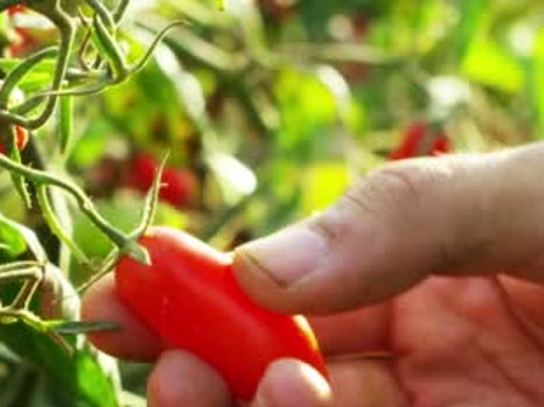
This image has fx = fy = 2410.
Query: distance from the red tomato @ column 210, row 311 to pixel column 2, row 131?
Result: 9.9 centimeters.
Query: distance from pixel column 289, row 282 to pixel column 270, row 351?
Result: 2.5 centimeters.
Query: Please tell me the depth of pixel column 2, row 131 as seen from the camera.
Result: 43.9 centimeters.
